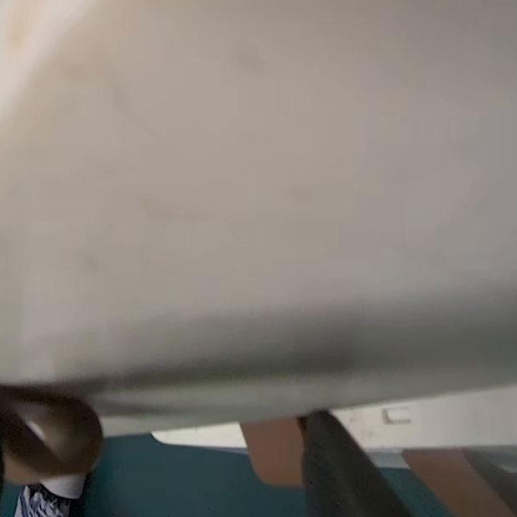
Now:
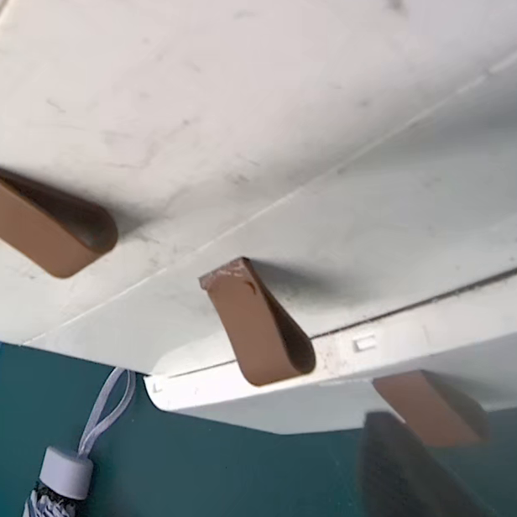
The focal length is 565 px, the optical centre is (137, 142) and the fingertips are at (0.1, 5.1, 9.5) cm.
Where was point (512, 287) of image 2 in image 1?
out of view
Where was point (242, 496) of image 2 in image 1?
[244, 506]
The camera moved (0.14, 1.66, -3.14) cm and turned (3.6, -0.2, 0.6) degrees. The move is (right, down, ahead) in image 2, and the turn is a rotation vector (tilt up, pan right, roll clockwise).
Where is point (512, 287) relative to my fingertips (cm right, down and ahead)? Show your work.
Same point in image 1: out of view, so can't triangulate
Depth by eye ≈ 15.0 cm
Right of the camera ≈ 10.0 cm
Down from the camera ≈ 3.6 cm
Offset = (right, down, depth) − fingertips = (10.0, 3.6, 15.0) − (0.1, 5.1, 9.5) = (9.9, -1.5, 5.5) cm
If I closed now, would that point be between the fingertips? no
